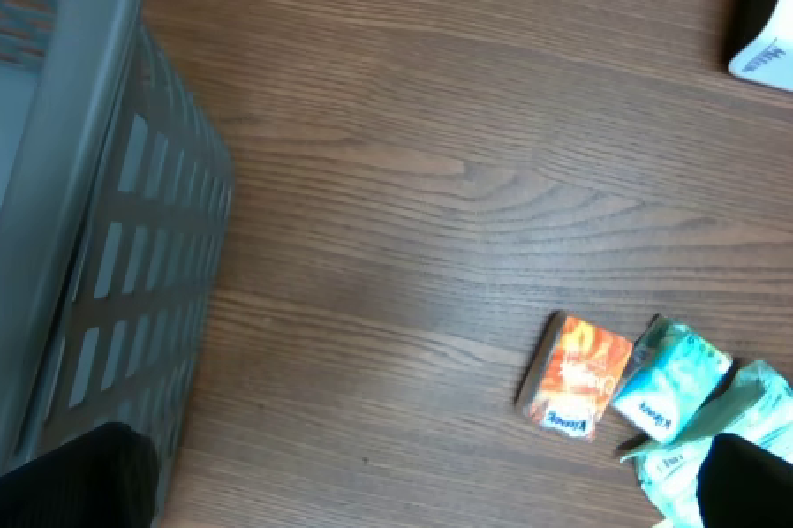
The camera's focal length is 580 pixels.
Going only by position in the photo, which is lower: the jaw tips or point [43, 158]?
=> The jaw tips
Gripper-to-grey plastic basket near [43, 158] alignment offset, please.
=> Left 76 mm, then up 39 mm
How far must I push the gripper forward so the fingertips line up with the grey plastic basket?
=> Roughly 41 mm
